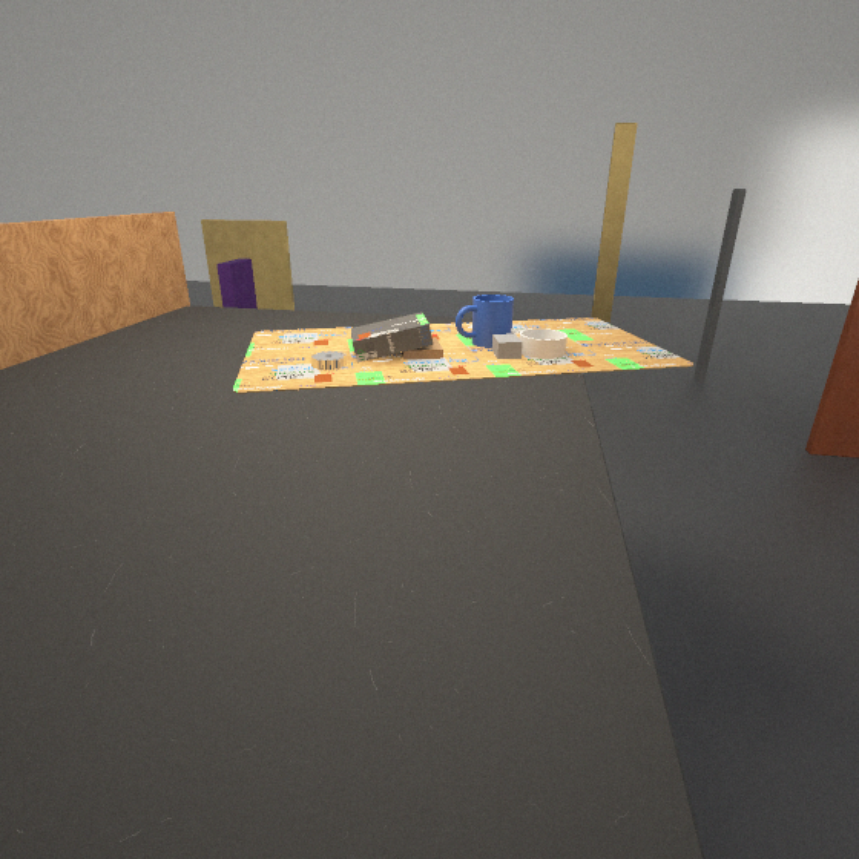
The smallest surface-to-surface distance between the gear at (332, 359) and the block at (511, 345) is 229 mm.
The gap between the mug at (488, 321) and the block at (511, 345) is 11 mm.
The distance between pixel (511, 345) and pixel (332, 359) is 270 mm.
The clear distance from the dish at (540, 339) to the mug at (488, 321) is 24 mm.
